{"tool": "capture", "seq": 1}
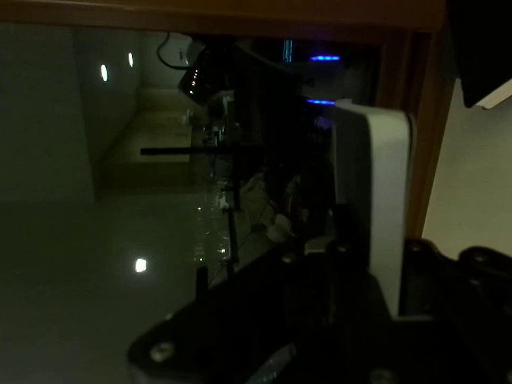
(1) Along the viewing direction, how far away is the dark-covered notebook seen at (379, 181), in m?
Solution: Approximately 0.12 m.
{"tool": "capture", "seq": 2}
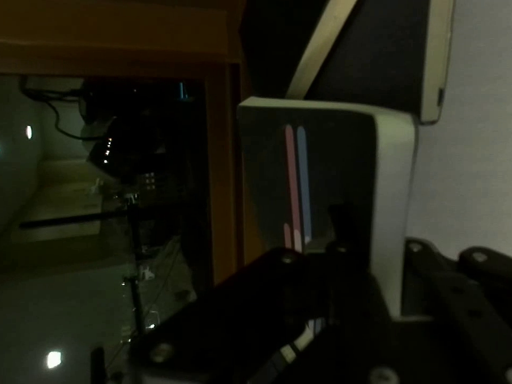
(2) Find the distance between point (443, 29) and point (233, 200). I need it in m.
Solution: ~0.28 m
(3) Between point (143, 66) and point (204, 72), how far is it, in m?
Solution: roughly 0.05 m
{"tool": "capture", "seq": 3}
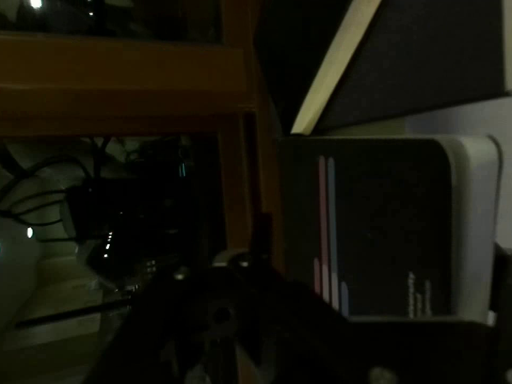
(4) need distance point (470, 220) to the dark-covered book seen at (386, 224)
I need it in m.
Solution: Roughly 0.04 m.
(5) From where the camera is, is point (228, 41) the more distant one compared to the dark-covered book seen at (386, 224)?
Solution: yes
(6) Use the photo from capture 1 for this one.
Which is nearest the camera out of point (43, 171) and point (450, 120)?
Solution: Closer: point (450, 120)
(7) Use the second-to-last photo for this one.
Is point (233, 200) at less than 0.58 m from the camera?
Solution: yes
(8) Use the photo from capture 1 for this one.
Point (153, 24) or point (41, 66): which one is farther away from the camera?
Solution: Point (41, 66) is the more distant one.
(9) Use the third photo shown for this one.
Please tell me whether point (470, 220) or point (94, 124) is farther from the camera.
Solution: Point (94, 124), I'd say.
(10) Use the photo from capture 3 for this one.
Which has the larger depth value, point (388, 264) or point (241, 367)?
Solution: Point (241, 367) sits farther back.
